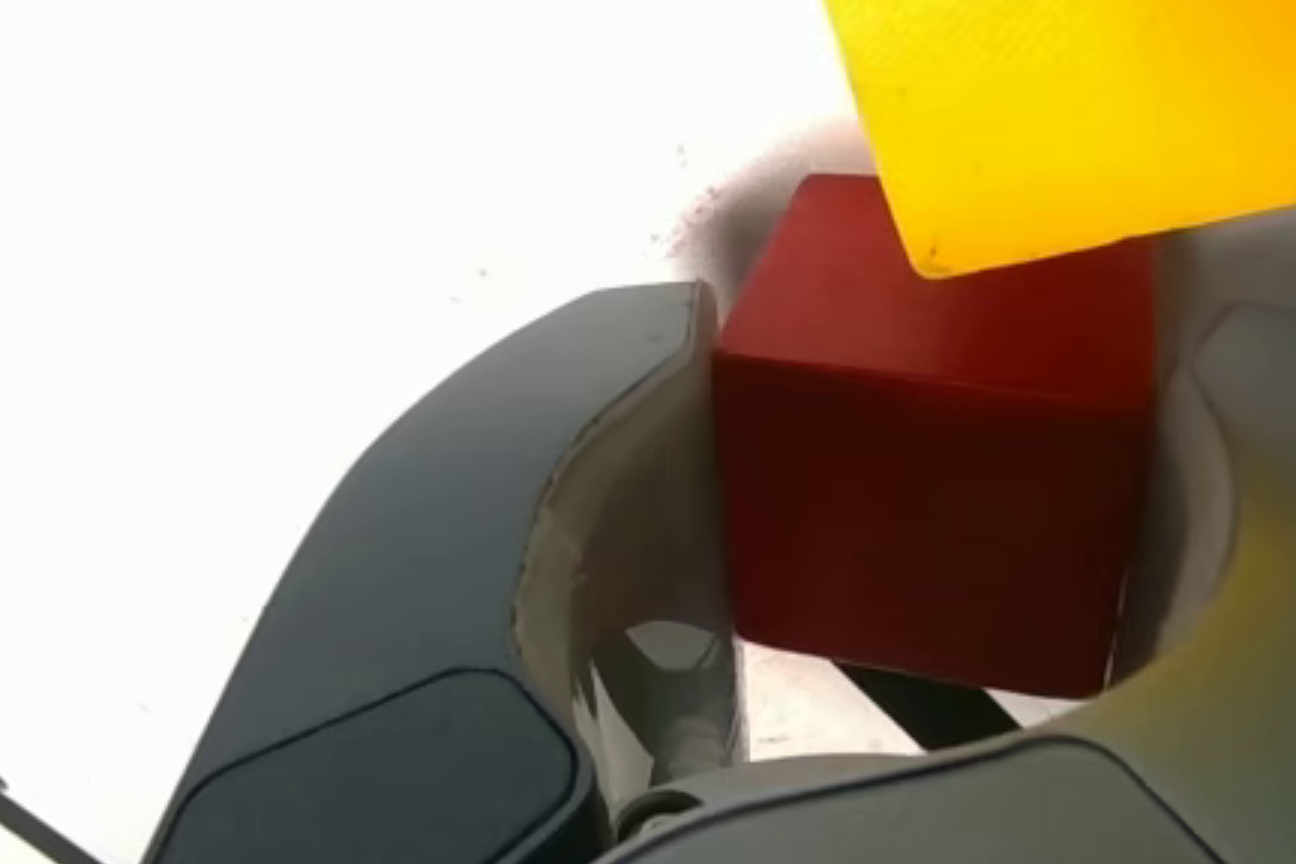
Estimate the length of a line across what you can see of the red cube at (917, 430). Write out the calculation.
True size ≈ 3.9 cm
Edge pixels: (714, 392), (1144, 473)
Size in the image = √((1144 − 714)² + (473 − 392)²) = 438 px
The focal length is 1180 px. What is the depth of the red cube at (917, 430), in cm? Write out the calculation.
Distance from the camera = focal length × true size ÷ size in the image = 1180 × 3.9 ÷ 438 = 10.5 cm
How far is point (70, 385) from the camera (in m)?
0.205
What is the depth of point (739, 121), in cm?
13.9
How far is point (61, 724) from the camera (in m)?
0.284
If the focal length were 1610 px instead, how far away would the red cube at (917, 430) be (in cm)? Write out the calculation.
Distance from the camera = focal length × true size ÷ size in the image = 1610 × 3.9 ÷ 438 = 14.3 cm
